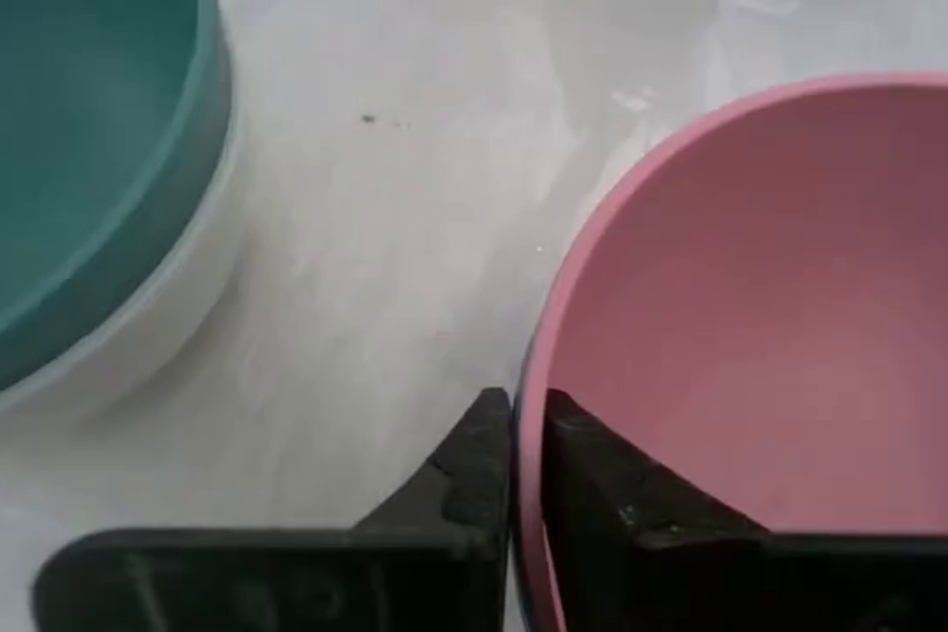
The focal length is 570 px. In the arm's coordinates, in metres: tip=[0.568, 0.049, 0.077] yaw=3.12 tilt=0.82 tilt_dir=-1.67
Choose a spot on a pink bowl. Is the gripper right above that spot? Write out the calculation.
Pink bowl: at (784, 329)
Going straight down, the gripper lands at: (526, 413)
Offset right in the picture ≈ 0.070 m
Offset up in the picture ≈ 0.029 m
Picture right, in the arm's axes = (cos(yaw), sin(yaw)) = (cos(3.12), sin(3.12)) = (-1.000, 0.022)
Picture up, in the arm's axes = (-sin(yaw), cos(yaw)) = (-0.022, -1.000)
Move = offset right * picture right + offset up * picture up = 0.070 * (-1.000, 0.022) + 0.029 * (-0.022, -1.000) = (-0.071, -0.027) m
Goal = tip + move = (0.568, 0.049) + (-0.071, -0.027) = (0.497, 0.022) m
Distance to move = sqrt((-0.071)^2 + (-0.027)^2) = 0.076 m
Lined up (within 0.02 m)? 0.076 >= 0.02, so no
